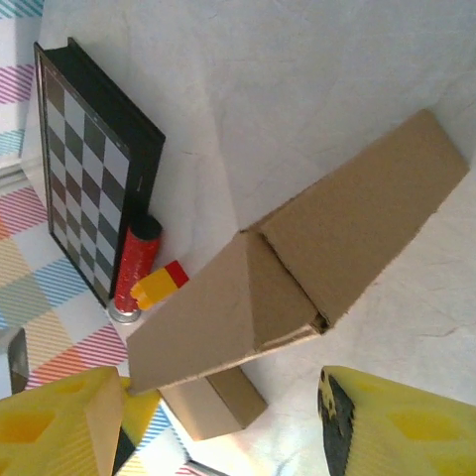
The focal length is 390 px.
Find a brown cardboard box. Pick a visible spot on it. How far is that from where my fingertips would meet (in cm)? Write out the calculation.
Where the fingertips would meet: pixel (218, 386), depth ≈ 9.3 cm
Brown cardboard box: pixel (291, 273), depth ≈ 12.6 cm
Ahead = object depth − fingertip depth = 12.6 − 9.3 = 3.3 cm
Right of the fingertips ≈ 2.4 cm
Down from the fingertips ≈ -2.4 cm
Distance = √(ahead² + right² + down²) = √(3.3² + 2.4² + (-2.4)²) = 4.7 cm
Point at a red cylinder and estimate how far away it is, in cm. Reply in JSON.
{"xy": [141, 248], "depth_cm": 45.9}
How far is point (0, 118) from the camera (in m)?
0.633
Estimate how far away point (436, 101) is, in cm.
19.9
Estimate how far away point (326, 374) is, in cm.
8.8
